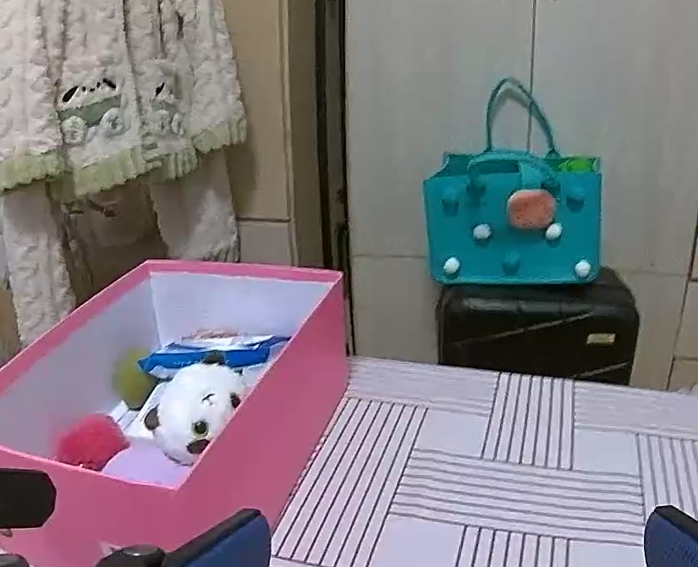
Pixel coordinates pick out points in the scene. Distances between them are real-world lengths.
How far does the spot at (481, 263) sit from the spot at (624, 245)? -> About 332 mm.
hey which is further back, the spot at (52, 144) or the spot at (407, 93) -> The spot at (407, 93).
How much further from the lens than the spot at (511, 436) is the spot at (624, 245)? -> About 681 mm.
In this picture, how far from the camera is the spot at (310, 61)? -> About 1390 mm.
